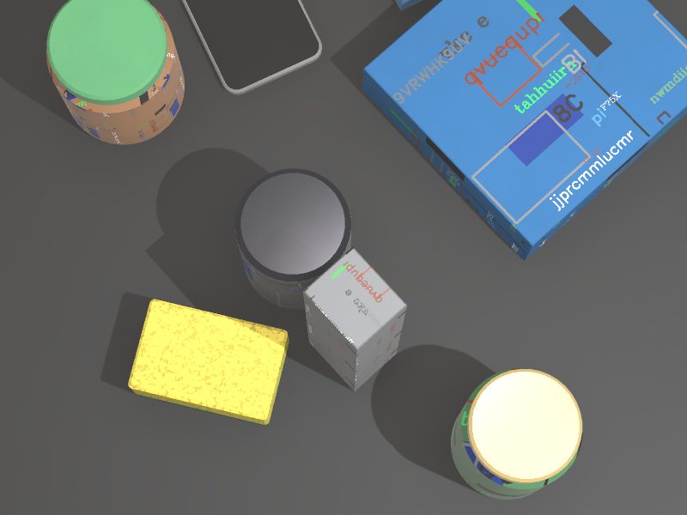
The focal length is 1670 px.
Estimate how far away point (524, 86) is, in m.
1.139
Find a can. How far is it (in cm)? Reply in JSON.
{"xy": [291, 233], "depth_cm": 105.8}
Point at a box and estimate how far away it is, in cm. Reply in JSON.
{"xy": [354, 318], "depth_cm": 96.2}
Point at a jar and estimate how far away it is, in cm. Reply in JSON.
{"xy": [516, 433], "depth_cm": 101.3}
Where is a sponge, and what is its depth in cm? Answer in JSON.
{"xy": [209, 362], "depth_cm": 111.1}
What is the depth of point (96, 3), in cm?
109.6
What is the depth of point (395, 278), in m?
1.165
